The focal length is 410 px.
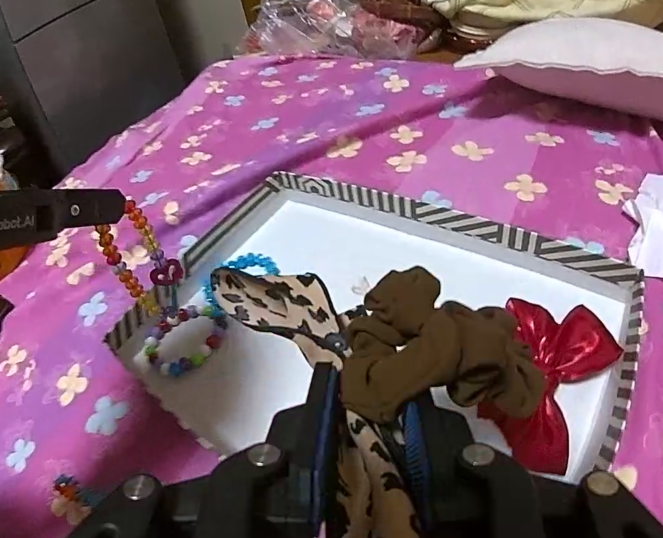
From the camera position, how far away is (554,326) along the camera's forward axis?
22.4 cm

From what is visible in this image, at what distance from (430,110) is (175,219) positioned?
0.335 metres

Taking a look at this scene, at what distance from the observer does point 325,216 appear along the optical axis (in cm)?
37.8

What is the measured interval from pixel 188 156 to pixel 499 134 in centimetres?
42.1

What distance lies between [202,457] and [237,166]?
0.361 meters

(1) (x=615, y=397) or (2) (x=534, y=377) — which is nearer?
(2) (x=534, y=377)

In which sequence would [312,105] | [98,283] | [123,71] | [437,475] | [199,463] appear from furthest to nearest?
[123,71]
[312,105]
[98,283]
[199,463]
[437,475]

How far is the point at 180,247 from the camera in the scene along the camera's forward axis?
405mm

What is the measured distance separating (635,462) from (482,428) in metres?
0.105

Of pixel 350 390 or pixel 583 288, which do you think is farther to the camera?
pixel 583 288

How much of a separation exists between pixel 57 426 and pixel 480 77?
0.689 m

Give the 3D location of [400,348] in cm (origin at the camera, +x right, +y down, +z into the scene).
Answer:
(2.1, 2.5, 12.4)

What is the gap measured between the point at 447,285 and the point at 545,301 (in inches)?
2.91

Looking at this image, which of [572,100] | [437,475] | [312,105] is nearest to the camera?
[437,475]

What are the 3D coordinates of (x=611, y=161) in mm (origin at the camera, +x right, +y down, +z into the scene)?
(303, -119, 360)

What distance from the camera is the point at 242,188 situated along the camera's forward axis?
43.8 centimetres

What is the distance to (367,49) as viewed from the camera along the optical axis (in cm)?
78.1

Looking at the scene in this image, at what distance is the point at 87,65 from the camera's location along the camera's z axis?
1031 millimetres

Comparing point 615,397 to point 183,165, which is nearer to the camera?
point 615,397

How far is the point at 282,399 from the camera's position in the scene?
0.846 ft

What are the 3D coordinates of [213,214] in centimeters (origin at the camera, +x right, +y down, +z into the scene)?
(-12.8, -5.9, 42.9)

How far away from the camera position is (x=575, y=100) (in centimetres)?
45.4

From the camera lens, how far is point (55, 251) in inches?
17.30
